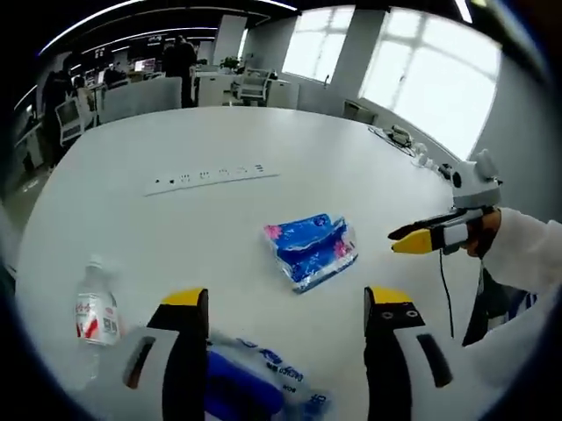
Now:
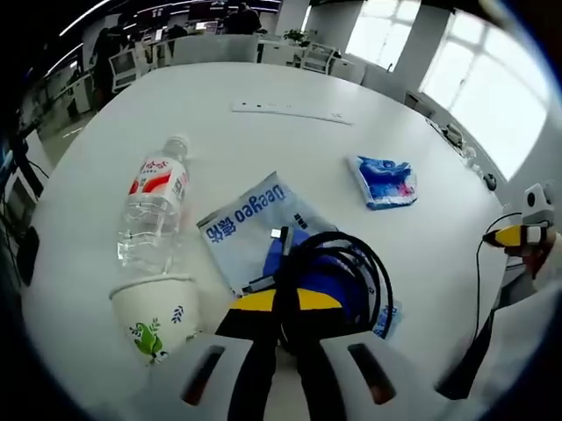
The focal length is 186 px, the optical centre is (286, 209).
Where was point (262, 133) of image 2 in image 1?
[174, 224]
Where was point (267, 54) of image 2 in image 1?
[203, 88]
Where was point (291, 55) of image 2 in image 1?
[228, 84]
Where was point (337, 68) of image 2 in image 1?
[274, 91]
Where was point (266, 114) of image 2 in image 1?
[179, 192]
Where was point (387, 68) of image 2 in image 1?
[324, 81]
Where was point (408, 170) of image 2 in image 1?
[343, 227]
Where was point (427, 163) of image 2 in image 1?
[372, 189]
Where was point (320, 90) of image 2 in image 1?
[245, 133]
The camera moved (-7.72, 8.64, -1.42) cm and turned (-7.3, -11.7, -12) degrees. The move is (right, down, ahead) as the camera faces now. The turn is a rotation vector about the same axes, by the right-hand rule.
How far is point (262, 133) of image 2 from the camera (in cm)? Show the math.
Same point in image 1: (174, 224)
Lens distortion: too large to triangulate
Depth by eye ≈ 29.3 cm
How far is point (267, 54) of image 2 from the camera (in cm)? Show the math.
Same point in image 1: (203, 88)
Lens distortion: too large to triangulate
Depth by eye ≈ 212.2 cm
